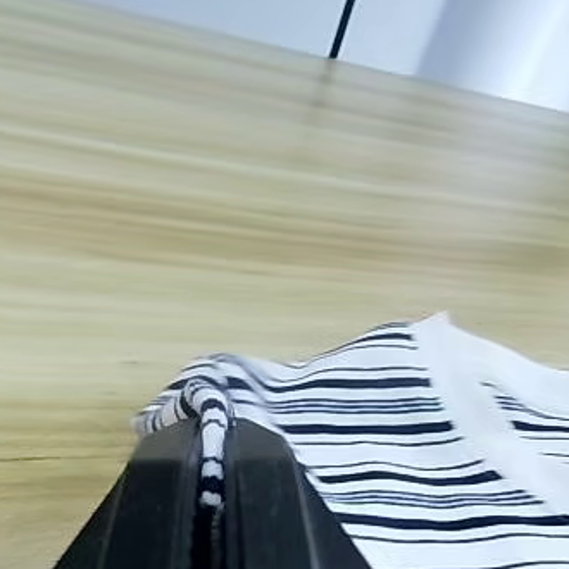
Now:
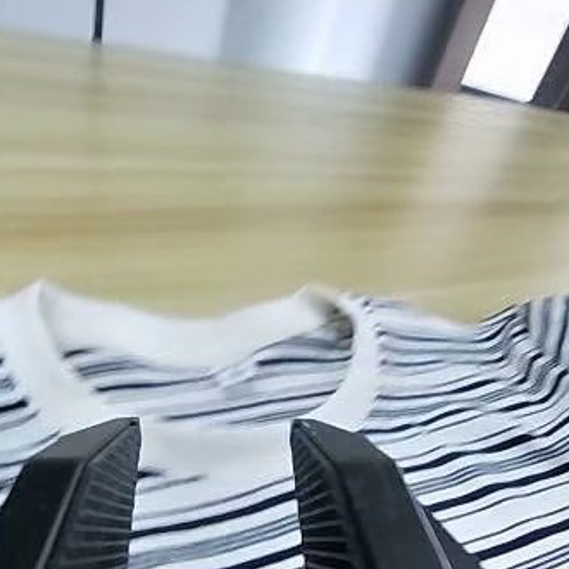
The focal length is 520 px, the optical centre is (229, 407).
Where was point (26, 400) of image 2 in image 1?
[451, 423]
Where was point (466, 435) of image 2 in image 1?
out of view
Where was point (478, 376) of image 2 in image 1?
out of view
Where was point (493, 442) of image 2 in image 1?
out of view
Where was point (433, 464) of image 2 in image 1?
out of view
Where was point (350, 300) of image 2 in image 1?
out of view
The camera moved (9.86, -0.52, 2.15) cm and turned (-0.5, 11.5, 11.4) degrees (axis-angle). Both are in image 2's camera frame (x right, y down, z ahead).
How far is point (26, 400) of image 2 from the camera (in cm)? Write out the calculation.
In image 1: (451, 423)
Lens distortion: small
Corrected for the turn = (451, 423) rotated by (0.5, -11.5, -11.4) degrees = (335, 386)
Shift in x = 335 - 26 = 309 px
Pixels from centre = 335 - 229 = 106 px
Depth = (focal length × move right - pixels from centre × move ahead) / shift = (520 × 9.86 - 106 × 2.15) / 309 = (5127.2 - 227.9) / 309 = 4899.3 / 309 = 15.9 cm
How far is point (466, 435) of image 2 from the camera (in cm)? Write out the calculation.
In image 1: out of view, so can't triangulate
Depth ≈ 20.2 cm
